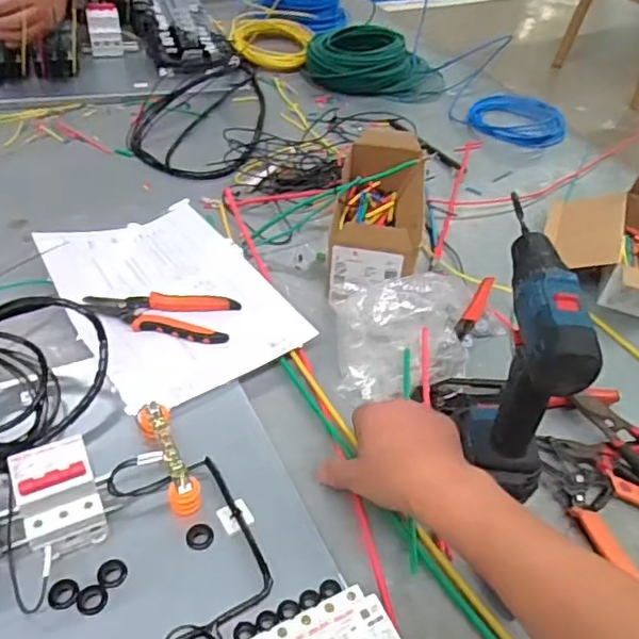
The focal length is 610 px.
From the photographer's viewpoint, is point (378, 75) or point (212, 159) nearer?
point (212, 159)

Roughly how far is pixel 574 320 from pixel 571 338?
0.060 ft

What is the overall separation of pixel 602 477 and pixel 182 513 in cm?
38.8

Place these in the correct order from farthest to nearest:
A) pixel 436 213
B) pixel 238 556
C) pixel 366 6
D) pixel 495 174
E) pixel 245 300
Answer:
pixel 366 6
pixel 495 174
pixel 436 213
pixel 245 300
pixel 238 556

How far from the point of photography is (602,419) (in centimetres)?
61.5

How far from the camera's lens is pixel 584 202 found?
0.856 metres

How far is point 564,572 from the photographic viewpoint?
0.380m

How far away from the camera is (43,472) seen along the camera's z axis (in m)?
0.456

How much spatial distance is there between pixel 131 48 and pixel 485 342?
0.890 metres

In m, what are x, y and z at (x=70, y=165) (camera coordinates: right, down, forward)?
(-0.365, -0.226, 0.902)

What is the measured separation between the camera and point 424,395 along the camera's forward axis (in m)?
0.616

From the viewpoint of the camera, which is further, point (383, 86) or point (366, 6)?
point (366, 6)

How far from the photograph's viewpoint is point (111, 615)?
46.0 cm

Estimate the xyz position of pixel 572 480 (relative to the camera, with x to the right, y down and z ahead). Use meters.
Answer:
(0.237, 0.151, 0.576)

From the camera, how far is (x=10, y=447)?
1.685ft

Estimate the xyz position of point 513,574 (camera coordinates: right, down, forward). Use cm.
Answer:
(12.4, 16.3, 39.3)

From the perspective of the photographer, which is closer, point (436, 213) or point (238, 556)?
point (238, 556)

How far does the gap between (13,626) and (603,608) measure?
0.397 metres

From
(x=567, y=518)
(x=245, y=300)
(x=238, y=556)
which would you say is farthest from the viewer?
(x=245, y=300)

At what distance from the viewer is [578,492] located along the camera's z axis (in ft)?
1.857

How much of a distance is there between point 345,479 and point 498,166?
682mm

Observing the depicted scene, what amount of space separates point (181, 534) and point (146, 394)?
147 millimetres

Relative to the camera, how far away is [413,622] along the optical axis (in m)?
0.481
